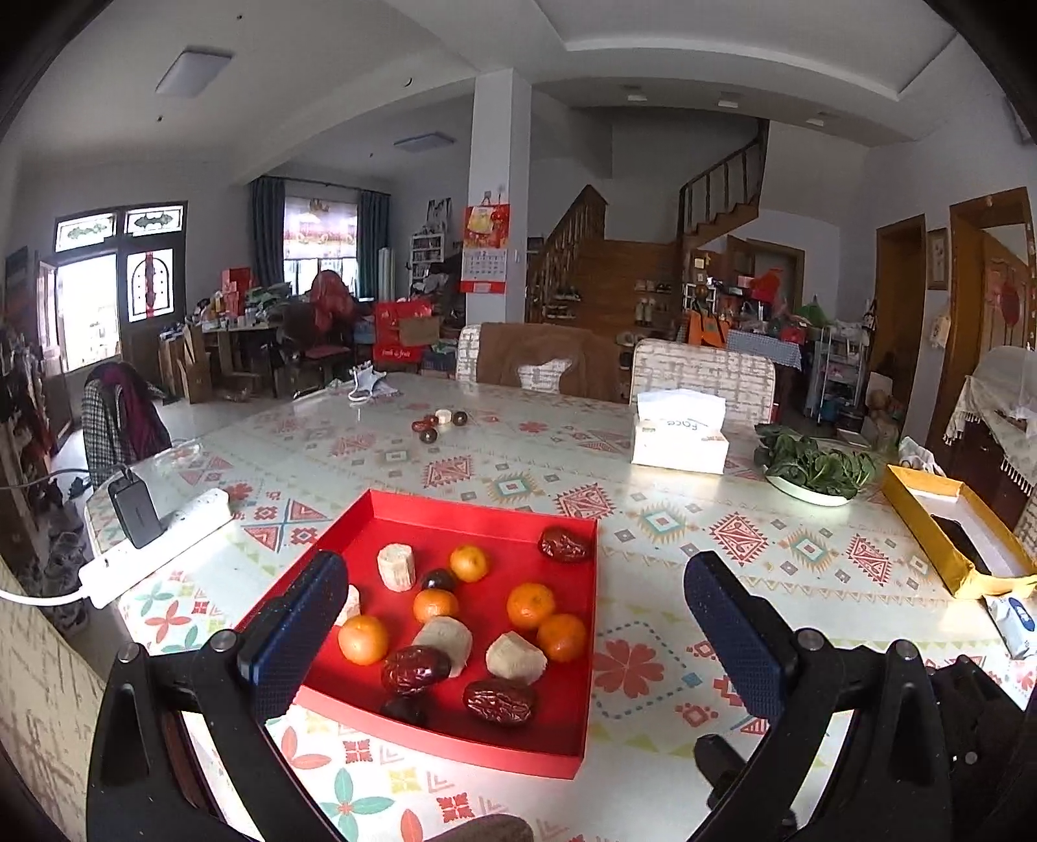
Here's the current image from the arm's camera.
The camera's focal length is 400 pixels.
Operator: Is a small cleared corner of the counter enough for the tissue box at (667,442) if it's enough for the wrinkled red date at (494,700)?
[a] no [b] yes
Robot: a
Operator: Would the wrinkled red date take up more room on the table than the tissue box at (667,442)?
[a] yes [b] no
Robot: b
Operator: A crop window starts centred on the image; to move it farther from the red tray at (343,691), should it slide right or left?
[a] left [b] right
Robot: b
